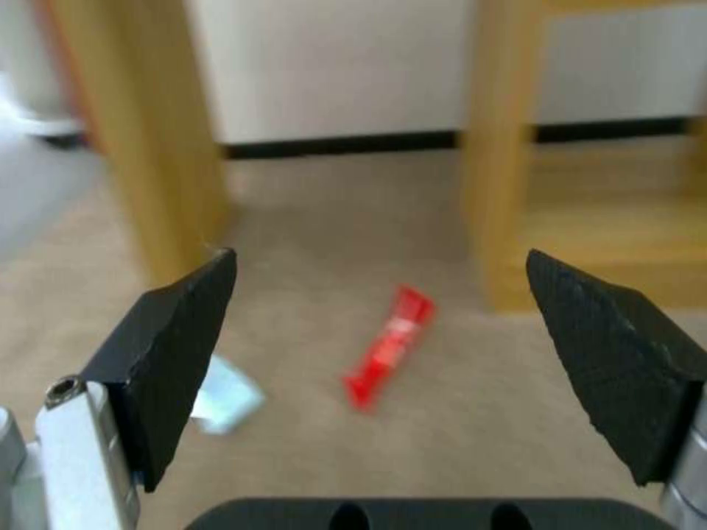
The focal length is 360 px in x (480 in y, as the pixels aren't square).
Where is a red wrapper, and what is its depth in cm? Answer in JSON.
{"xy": [389, 344], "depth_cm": 62.2}
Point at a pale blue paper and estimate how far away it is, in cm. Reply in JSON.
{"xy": [224, 394], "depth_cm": 60.0}
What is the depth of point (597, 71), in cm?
106.3
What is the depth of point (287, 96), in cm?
119.5
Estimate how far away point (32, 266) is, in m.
0.930
